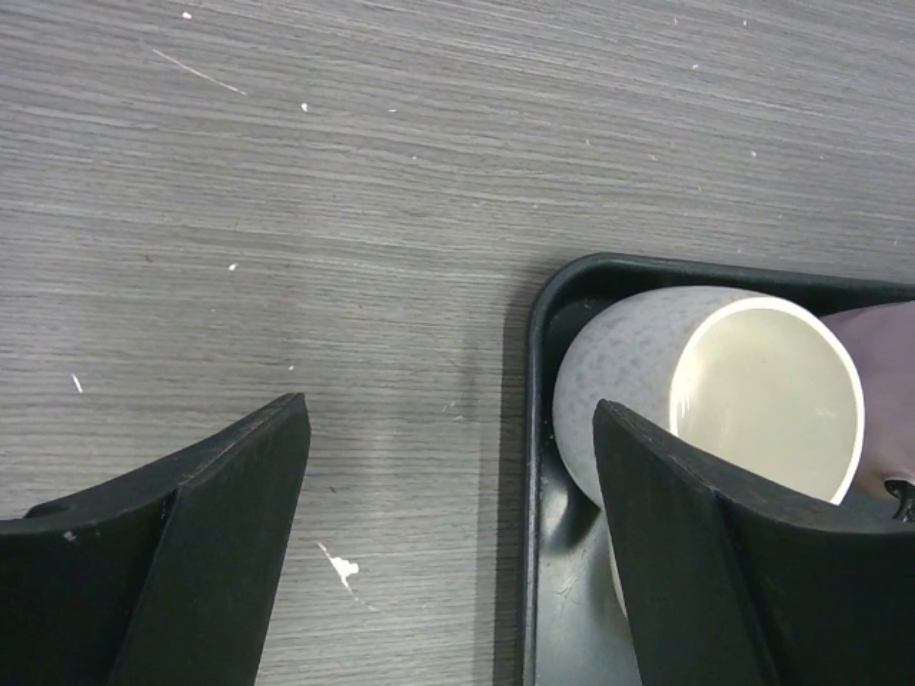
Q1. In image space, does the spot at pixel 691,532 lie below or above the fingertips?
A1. The spot at pixel 691,532 appears below the fingertips in the picture.

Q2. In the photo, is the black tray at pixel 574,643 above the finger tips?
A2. No.

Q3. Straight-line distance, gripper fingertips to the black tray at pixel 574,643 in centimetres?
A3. The distance separating the black tray at pixel 574,643 from the fingertips is 15.8 cm.

